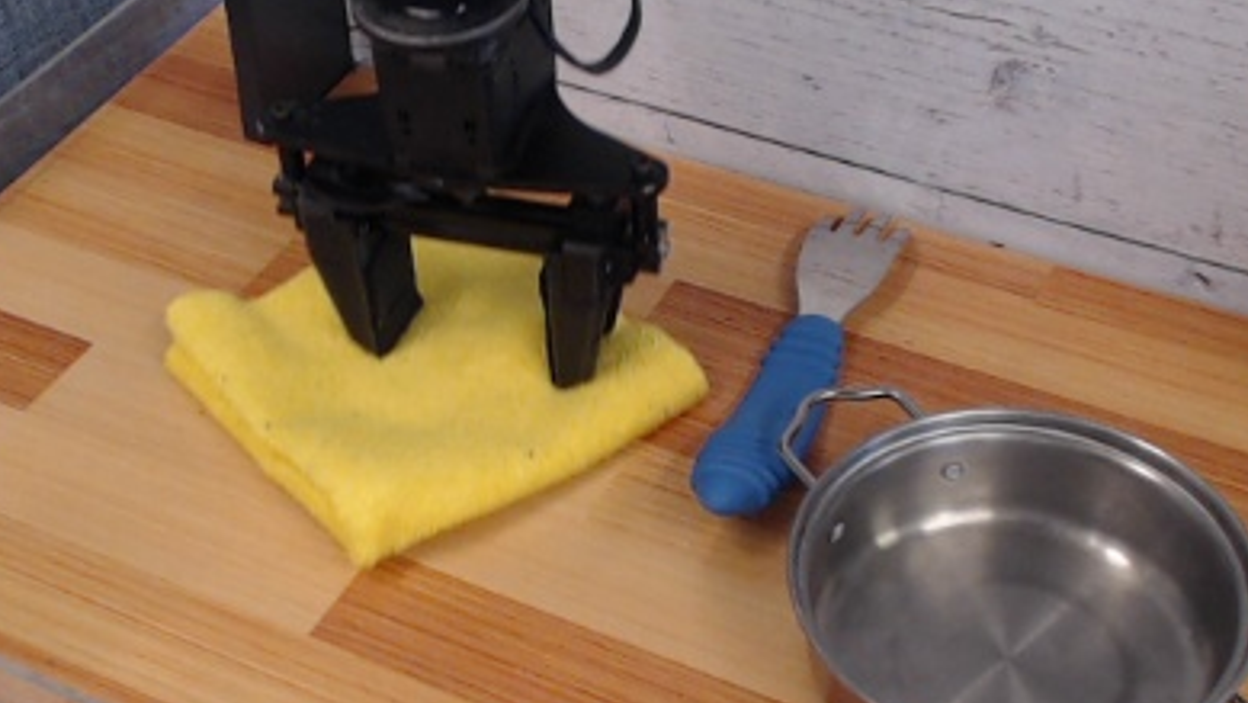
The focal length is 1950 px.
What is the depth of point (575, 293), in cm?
47.8
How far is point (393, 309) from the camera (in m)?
0.524
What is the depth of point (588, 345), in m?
0.491
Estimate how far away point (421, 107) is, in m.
0.452
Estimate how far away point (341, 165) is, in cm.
48.6
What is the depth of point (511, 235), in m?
0.483
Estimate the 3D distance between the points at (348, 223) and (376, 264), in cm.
2.5
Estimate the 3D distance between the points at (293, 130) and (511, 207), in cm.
5.7
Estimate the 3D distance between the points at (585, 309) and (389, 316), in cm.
6.7
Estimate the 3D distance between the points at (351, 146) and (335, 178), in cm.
1.5
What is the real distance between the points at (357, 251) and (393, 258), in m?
0.025
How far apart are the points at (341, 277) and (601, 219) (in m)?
0.074
